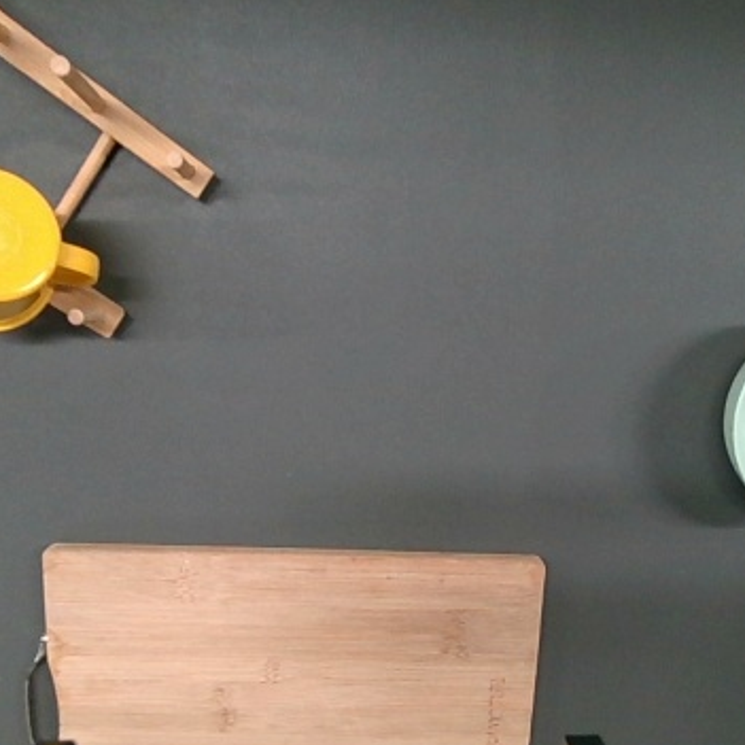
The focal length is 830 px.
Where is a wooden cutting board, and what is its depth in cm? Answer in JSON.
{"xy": [272, 705], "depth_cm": 56.7}
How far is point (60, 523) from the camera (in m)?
0.542
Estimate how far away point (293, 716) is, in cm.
56.9
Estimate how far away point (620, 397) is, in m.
0.542
